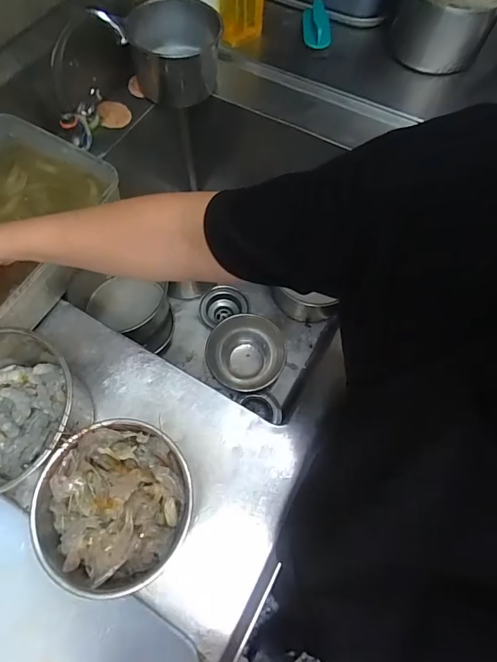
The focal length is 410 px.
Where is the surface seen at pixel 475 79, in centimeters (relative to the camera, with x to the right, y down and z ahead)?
(44.8, -50.0, 80.5)

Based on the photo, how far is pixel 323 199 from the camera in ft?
1.205

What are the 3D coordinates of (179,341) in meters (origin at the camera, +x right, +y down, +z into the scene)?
(-0.163, 0.021, 0.954)

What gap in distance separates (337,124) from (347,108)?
0.171 ft

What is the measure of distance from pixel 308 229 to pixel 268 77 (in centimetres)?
58.4

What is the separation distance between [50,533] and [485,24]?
3.358ft

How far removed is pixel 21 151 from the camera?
60.8 centimetres

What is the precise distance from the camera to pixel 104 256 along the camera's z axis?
0.420 m

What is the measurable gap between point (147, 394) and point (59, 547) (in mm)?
199

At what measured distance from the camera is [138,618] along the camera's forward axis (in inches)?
18.12

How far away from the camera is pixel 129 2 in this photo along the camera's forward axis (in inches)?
27.29

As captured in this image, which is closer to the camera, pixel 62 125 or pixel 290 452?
pixel 290 452

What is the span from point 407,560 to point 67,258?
1.333 feet

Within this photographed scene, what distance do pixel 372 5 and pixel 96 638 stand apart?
112.6cm

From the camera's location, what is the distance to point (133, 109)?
0.792 meters

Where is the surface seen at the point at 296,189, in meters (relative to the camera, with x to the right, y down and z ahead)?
(0.042, -0.126, 0.358)

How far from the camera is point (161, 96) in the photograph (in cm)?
74.0

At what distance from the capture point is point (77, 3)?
664mm

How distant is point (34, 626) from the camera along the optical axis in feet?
1.426

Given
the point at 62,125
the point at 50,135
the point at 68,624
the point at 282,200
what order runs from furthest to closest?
the point at 62,125 → the point at 50,135 → the point at 68,624 → the point at 282,200

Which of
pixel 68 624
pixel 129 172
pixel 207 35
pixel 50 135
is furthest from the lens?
pixel 129 172

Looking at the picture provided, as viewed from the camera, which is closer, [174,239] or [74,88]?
[174,239]

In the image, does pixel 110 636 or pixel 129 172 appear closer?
pixel 110 636
